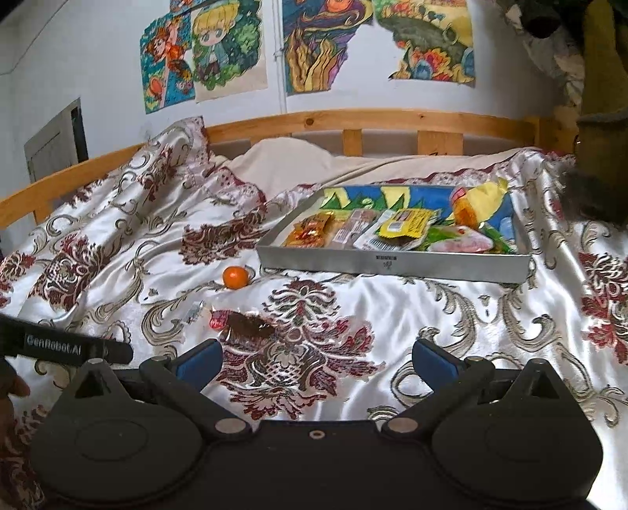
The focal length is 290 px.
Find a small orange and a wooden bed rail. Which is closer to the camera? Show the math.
Small orange: pixel (234, 277), depth ~ 35.8 cm
Wooden bed rail: pixel (439, 130), depth ~ 61.7 cm
Depths: 35.8 < 61.7
Answer: small orange
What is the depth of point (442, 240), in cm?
31.3
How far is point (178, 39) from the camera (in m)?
0.67
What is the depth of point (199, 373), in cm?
10.5
